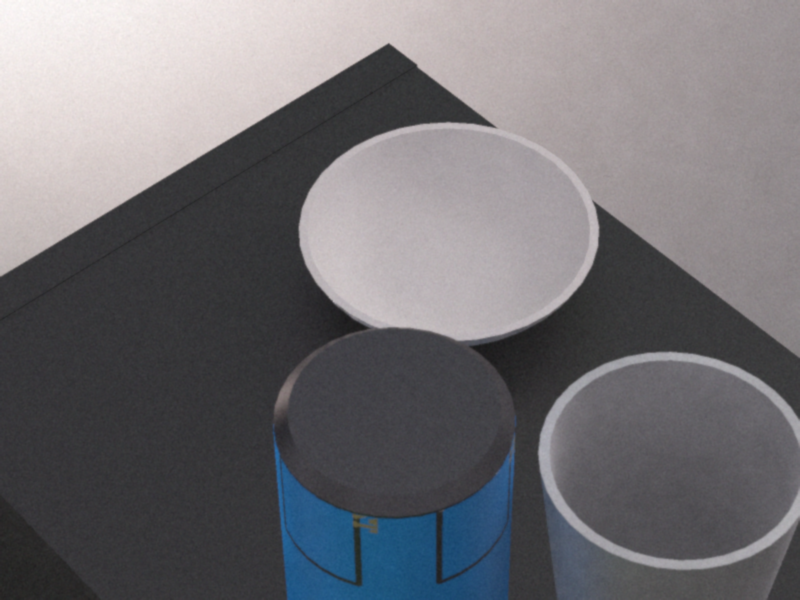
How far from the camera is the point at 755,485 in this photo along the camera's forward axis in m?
0.675

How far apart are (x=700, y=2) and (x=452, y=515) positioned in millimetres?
680

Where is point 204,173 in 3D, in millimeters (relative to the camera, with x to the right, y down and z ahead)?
(-73, -47, 856)

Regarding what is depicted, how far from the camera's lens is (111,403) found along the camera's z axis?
0.784 meters

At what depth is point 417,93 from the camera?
34.80 inches

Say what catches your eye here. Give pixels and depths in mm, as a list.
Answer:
- bowl (449, 231): 830 mm

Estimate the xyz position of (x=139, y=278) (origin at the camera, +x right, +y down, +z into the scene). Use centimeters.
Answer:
(-9.3, -0.8, 82.2)

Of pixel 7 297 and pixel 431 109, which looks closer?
pixel 7 297

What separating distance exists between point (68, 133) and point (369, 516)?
2.747ft

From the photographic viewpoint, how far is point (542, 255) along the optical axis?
81.9 cm

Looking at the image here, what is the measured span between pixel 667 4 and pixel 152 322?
521 mm

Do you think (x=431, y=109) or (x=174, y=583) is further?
(x=431, y=109)

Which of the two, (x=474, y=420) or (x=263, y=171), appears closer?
(x=474, y=420)

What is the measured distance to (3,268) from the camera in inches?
59.61

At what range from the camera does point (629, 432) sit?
2.235 ft

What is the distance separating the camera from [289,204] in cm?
84.5

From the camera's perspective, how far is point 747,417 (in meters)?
0.665

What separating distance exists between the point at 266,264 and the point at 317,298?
2.5 centimetres
